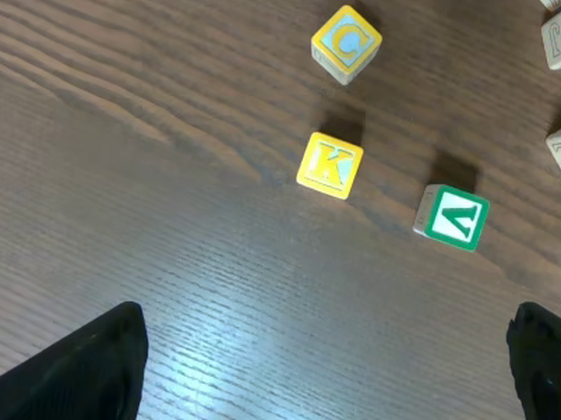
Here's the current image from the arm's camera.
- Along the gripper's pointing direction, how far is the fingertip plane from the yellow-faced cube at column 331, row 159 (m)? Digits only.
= 0.156
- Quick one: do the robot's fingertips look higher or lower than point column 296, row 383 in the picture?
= higher
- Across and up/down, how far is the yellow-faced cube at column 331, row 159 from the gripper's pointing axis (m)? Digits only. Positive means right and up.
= (0.004, -0.033)
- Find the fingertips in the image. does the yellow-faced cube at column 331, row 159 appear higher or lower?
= higher
